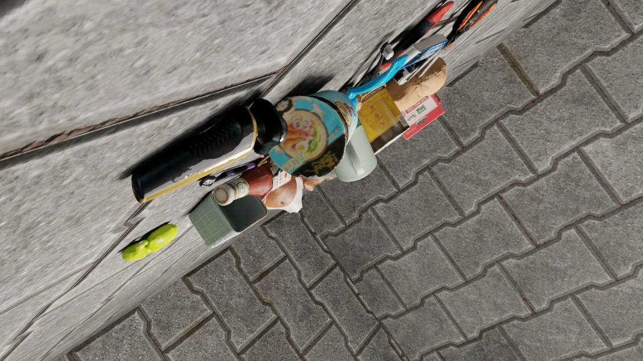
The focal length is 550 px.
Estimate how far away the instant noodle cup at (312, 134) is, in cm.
74.3
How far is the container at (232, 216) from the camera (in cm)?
102.3
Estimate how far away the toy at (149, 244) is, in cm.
94.7
